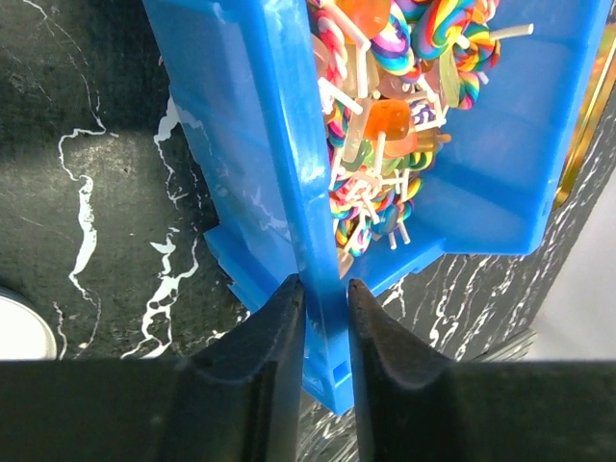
Q: From where this photo was taken, how far away is the spot at pixel [372, 282], in millimeters? No need to be exact. Answer in a sentence.
A: I'd estimate 253 millimetres.
Q: How do the spot at pixel [372, 216] and the spot at pixel [345, 317] compare, which is closer to the camera? Answer in a sentence.
A: The spot at pixel [345, 317] is closest.
Q: What's the range from the camera to the spot at pixel [419, 36], in millimeters? No need to be exact. Answer in a sentence.
A: Its depth is about 153 millimetres.
Q: Compute the depth of the spot at pixel [218, 143] in camera coordinates. [millimeters] No need to be exact. Tell me briefly.
A: Somewhere near 158 millimetres.
Q: Compute the norm of the vector from the spot at pixel [345, 317] to the spot at pixel [192, 268]. [millimeters] No need to be exact. Answer in a sentence.
A: I'd say 123 millimetres.
